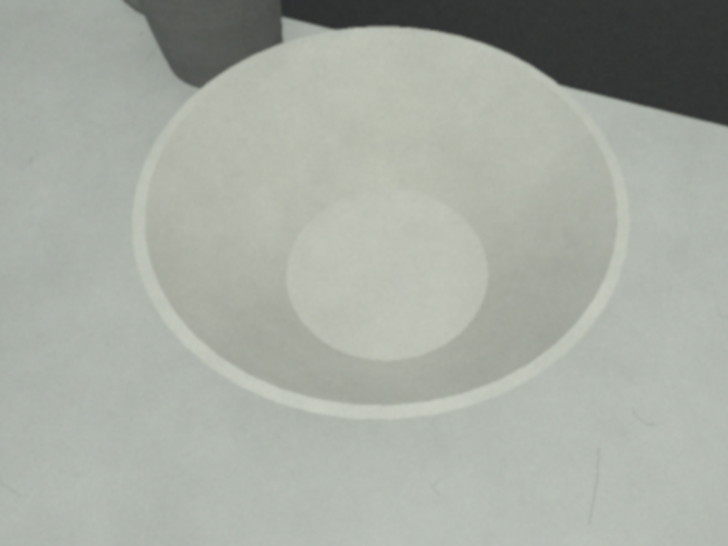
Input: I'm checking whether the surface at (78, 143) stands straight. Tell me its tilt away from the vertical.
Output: 90°
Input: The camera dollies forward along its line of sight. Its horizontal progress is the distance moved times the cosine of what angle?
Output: 58°
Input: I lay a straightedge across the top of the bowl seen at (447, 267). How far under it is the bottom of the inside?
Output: 66 mm
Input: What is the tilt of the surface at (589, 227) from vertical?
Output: 35°
